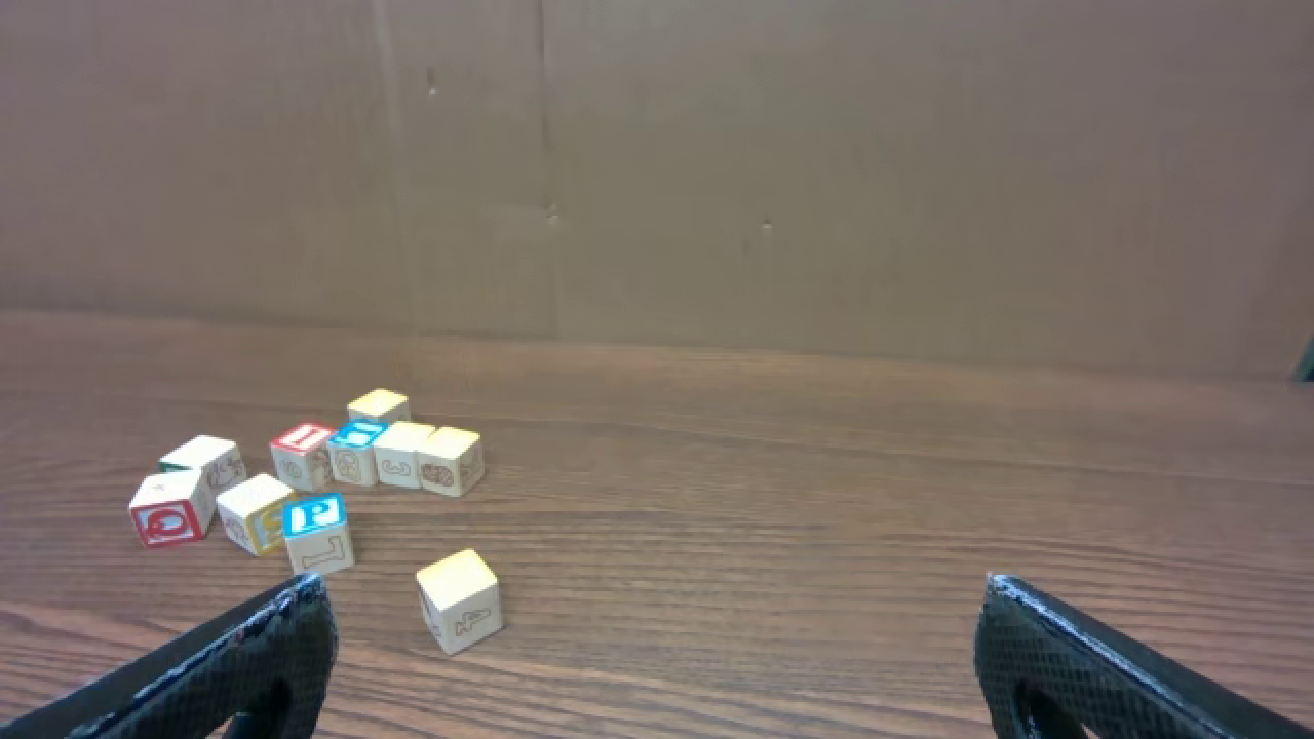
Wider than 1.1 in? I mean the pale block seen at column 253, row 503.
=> yep
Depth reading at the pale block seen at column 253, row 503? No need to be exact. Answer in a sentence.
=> The depth is 14 in.
